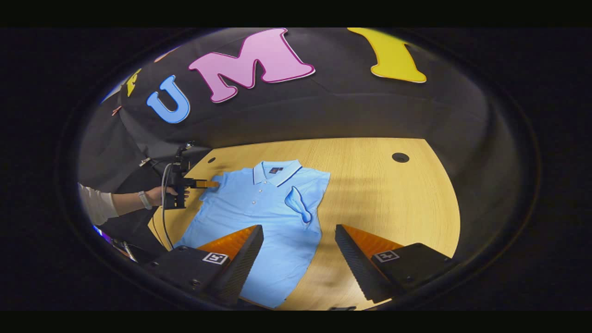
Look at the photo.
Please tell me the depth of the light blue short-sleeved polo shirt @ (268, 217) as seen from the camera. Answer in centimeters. 37.0
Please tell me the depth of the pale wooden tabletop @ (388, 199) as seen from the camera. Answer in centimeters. 31.9
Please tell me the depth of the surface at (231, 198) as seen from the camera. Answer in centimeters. 45.6
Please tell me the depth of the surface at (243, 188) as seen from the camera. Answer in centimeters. 47.4
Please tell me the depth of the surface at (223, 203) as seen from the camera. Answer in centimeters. 44.4
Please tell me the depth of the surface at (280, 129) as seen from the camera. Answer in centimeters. 59.4
